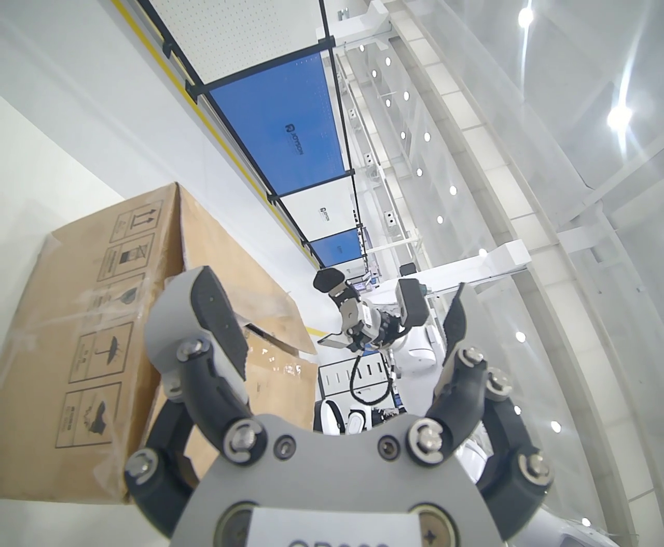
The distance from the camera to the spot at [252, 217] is 251 centimetres.
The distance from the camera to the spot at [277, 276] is 277 centimetres.
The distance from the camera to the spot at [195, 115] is 185 centimetres.
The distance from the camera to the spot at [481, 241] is 644 centimetres.
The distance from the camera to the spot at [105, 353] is 15 centimetres.
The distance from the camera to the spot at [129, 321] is 16 centimetres.
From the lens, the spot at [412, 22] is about 593 centimetres away.
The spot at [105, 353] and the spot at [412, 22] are 898 centimetres apart.
